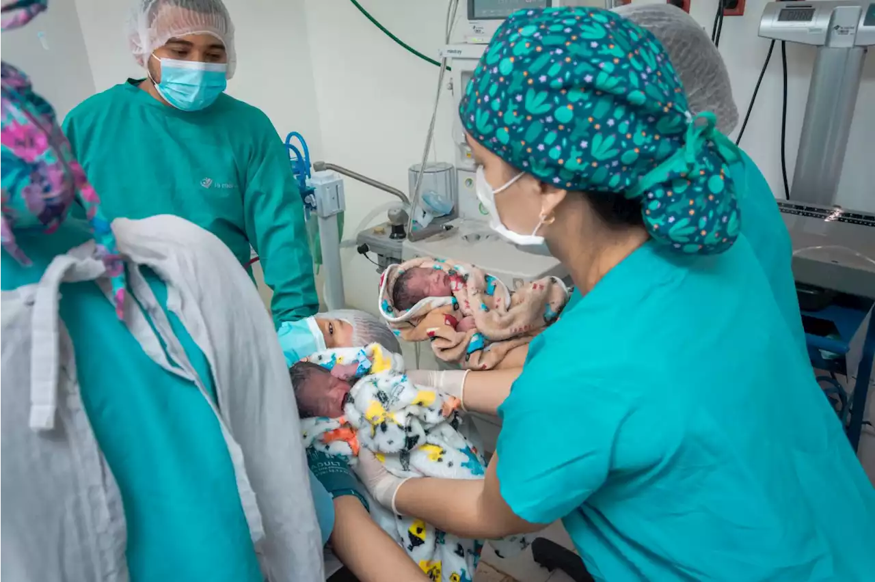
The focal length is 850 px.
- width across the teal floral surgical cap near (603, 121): 0.2 meters
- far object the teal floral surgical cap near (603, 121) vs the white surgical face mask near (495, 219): the white surgical face mask
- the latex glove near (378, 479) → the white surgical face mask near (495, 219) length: 0.5 meters
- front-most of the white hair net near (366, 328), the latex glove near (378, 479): the latex glove
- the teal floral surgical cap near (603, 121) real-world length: 0.3 meters
